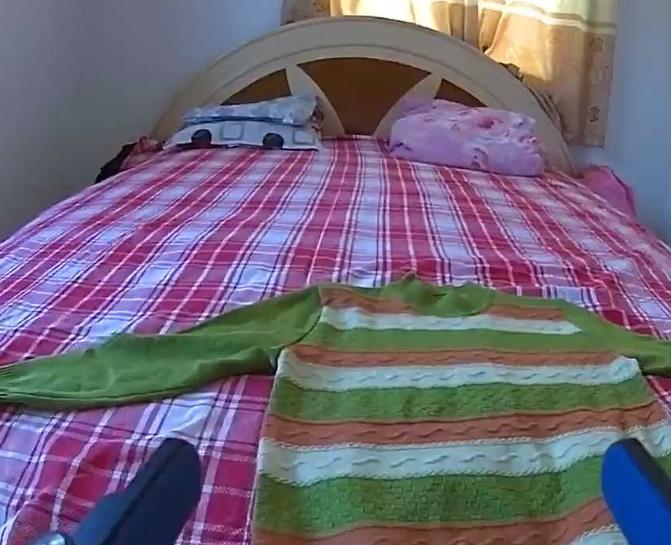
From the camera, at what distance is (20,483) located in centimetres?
33.1

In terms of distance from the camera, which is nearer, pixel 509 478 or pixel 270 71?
pixel 509 478

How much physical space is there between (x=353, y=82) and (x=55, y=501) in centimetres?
195.4

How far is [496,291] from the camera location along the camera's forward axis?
69.5 centimetres

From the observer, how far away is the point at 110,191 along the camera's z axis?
1197 millimetres

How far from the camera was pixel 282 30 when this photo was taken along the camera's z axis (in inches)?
74.94

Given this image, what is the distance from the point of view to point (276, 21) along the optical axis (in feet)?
6.351

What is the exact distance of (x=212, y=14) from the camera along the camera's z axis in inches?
76.05

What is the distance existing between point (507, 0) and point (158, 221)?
1.769 metres

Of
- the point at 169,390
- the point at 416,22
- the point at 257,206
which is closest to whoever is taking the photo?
the point at 169,390

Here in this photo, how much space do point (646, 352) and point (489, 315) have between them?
221 millimetres

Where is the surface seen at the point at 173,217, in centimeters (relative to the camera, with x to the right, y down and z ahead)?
(-35.4, -12.0, 100.2)

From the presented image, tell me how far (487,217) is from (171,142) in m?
1.218

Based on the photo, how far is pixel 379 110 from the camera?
78.89 inches

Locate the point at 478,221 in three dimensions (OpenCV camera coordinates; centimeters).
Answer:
(31.4, -11.5, 103.2)

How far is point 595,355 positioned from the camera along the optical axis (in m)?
0.522

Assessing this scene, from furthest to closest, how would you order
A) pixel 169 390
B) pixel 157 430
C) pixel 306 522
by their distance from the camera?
pixel 169 390, pixel 157 430, pixel 306 522

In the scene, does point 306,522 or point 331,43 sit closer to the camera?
point 306,522

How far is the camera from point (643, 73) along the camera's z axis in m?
1.841

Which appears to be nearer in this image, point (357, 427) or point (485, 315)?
point (357, 427)

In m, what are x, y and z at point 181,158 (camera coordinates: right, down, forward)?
(-0.539, -0.397, 1.583)

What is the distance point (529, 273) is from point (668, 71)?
1940 mm

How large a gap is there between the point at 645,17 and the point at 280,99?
178.9 cm
